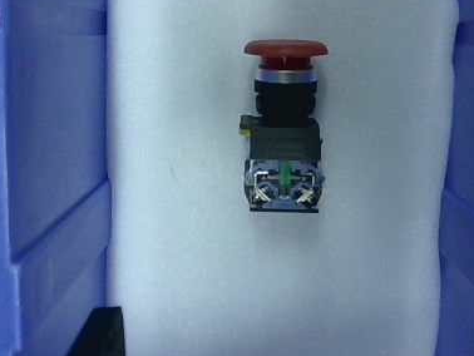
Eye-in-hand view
approach-axis distance from fingertips to the red mushroom-capped push button (inches)	4
horizontal and vertical fingertip correction for the red mushroom-capped push button (inches; use signs: + is right and down)	0, -3
